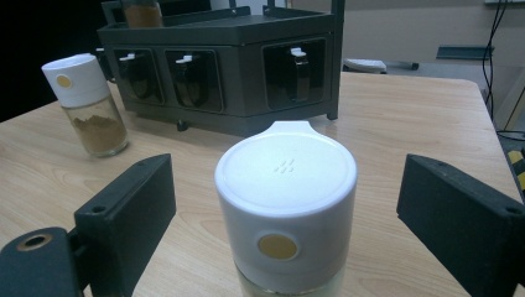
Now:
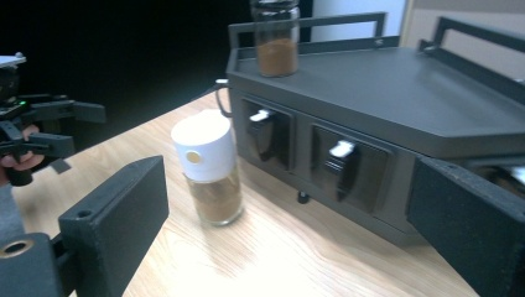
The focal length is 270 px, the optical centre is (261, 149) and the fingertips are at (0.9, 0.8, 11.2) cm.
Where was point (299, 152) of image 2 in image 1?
[164, 82]
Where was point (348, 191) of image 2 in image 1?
[203, 102]
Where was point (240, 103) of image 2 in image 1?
[113, 52]
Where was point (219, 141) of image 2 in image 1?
[87, 65]
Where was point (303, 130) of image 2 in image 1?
[162, 60]
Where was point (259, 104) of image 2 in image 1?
[126, 49]
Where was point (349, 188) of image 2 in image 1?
[204, 100]
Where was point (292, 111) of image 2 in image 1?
[151, 47]
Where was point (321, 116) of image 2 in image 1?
[169, 43]
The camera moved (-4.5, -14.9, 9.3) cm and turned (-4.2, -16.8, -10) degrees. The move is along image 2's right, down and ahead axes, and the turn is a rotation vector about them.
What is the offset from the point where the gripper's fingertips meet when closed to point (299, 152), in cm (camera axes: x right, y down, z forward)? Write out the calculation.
Match in image 1: (164, 82)
Lens distortion: small
With the camera's turn undone = (164, 82) rotated by (4.2, 16.8, 10) degrees = (260, 56)
Parallax in y = 56 - 152 = -96 px
Pixels from centre = 56 - 149 = -93 px
Depth = (focal length * move down - pixels from centre * move ahead) / parallax = (270 * (-14.9) - (-93) * 9.3) / (-96) = (-4023 - (-864.9)) / (-96) = -3158.1 / (-96) = 32.9 cm
Right of the camera = (x - centre x) * depth / focal length = (299 - 261) * 32.9 / 270 = 4.6 cm
Down from the camera = (y - centre y) * depth / focal length = (152 - 149) * 32.9 / 270 = 0.4 cm
From the fingertips = (right, down, depth) - fingertips = (4.6, 0.4, 32.9) - (0.9, 0.8, 11.2) = (3.7, -0.4, 21.7) cm
Between the fingers? no
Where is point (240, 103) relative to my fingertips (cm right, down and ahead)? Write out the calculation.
Match in image 1: (113, 52)
Lens distortion: small
With the camera's turn undone = (113, 52) rotated by (4.2, 16.8, 10) degrees = (219, 24)
Parallax in y = 24 - 103 = -79 px
Pixels from centre = 24 - 149 = -125 px
Depth = (focal length * move down - pixels from centre * move ahead) / parallax = (270 * (-14.9) - (-125) * 9.3) / (-79) = (-4023 - (-1162.5)) / (-79) = -2860.5 / (-79) = 36.2 cm
Right of the camera = (x - centre x) * depth / focal length = (240 - 261) * 36.2 / 270 = -2.8 cm
Down from the camera = (y - centre y) * depth / focal length = (103 - 149) * 36.2 / 270 = -6.2 cm
From the fingertips = (right, down, depth) - fingertips = (-2.8, -6.2, 36.2) - (0.9, 0.8, 11.2) = (-3.7, -7.0, 25.0) cm
Between the fingers? no
